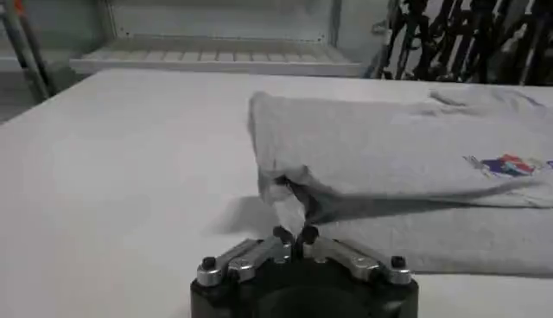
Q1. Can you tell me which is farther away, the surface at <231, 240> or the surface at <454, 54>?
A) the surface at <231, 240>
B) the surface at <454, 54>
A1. B

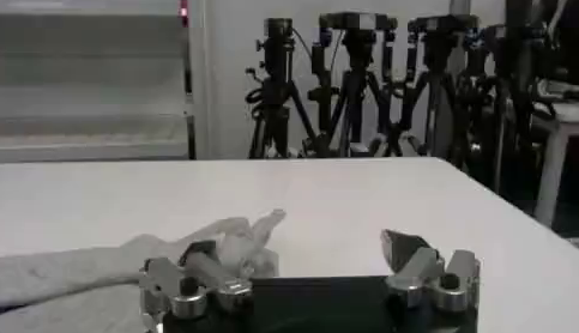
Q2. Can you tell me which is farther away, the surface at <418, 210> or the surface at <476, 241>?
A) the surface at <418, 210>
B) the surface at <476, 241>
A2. A

